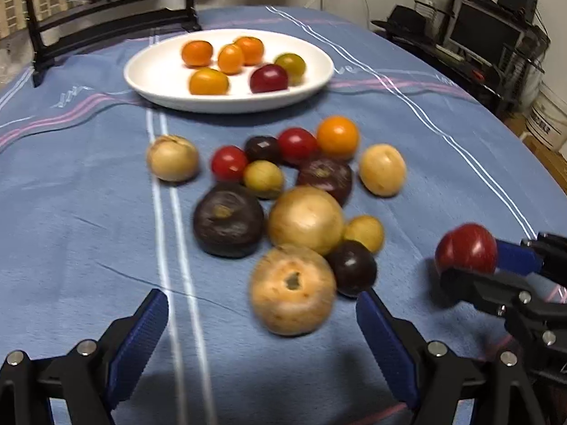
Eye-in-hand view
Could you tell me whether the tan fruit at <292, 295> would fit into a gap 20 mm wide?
No.
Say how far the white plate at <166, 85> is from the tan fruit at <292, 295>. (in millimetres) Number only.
286
